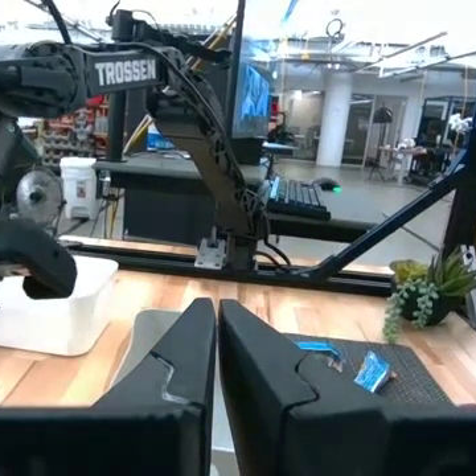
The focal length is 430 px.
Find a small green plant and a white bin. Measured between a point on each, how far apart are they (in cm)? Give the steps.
Small green plant: at (442, 279), depth ≈ 78.7 cm
White bin: at (50, 325), depth ≈ 61.7 cm
Offset across the image ≈ 67.5 cm
Depth offset = 78.7 − 61.7 = 17.0 cm
Total distance = √(offset across the image² + depth offset²) = √(67.5² + 17.0²) = 69.6 cm
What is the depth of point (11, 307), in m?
0.616
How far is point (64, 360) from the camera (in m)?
0.622
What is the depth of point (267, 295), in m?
0.899
